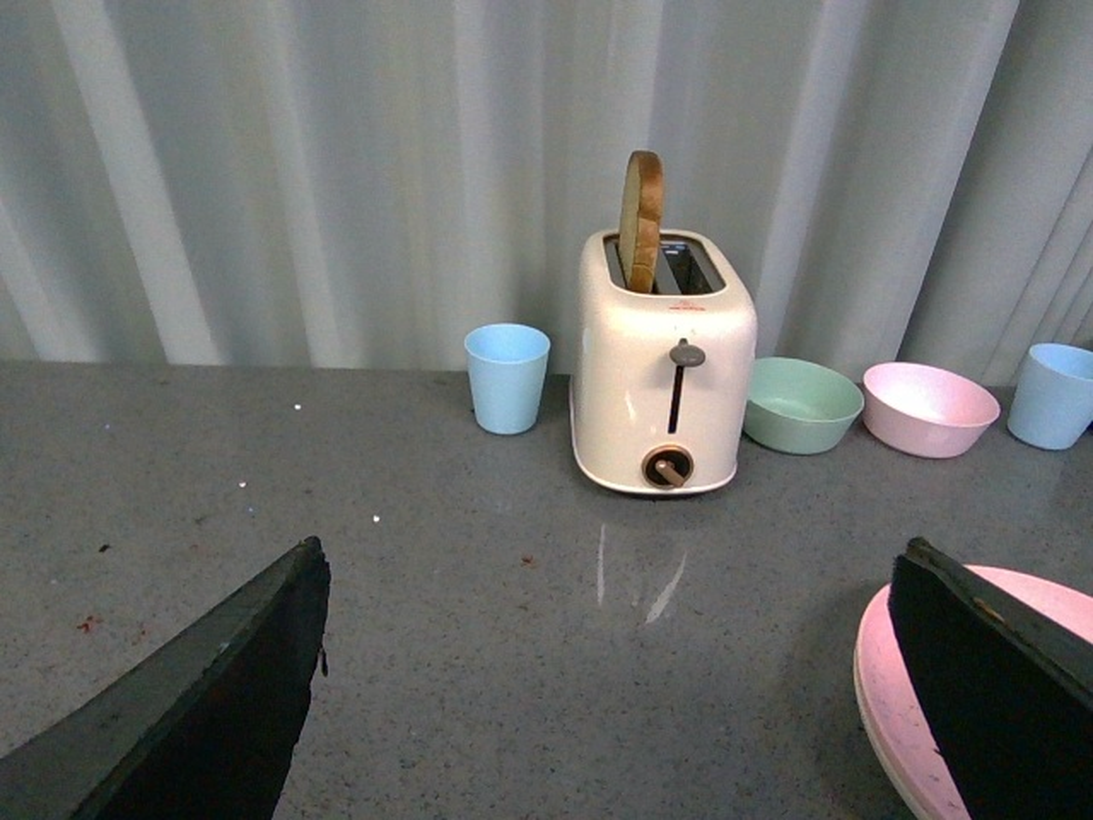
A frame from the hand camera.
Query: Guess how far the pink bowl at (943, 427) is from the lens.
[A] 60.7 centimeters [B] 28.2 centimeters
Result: [A]
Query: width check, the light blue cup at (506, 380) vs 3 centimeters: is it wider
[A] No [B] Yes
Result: [B]
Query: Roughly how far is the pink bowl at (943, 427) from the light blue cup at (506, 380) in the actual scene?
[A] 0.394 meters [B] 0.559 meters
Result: [A]
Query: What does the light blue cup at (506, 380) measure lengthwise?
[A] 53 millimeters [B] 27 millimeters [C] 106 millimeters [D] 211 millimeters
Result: [C]
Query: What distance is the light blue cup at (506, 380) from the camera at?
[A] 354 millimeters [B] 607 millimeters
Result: [B]
